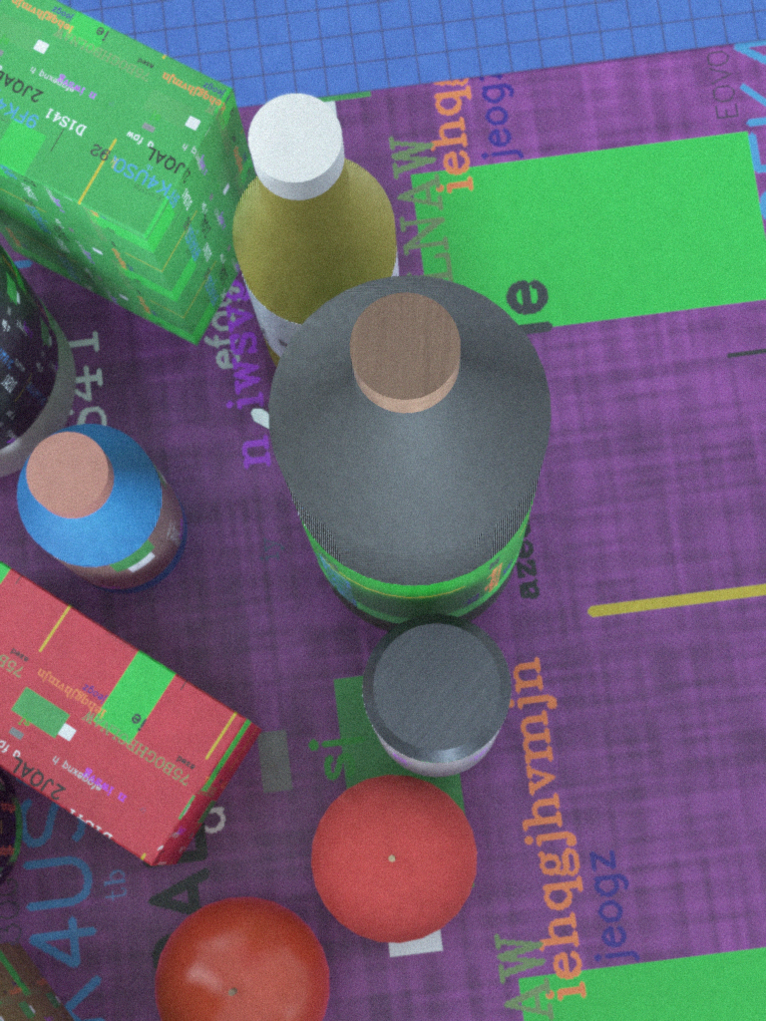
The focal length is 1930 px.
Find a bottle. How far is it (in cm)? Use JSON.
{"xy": [307, 218], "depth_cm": 65.1}
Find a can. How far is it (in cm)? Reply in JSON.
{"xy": [437, 693], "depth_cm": 68.3}
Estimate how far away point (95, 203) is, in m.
0.701
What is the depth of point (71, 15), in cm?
71.4
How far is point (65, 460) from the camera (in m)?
0.705
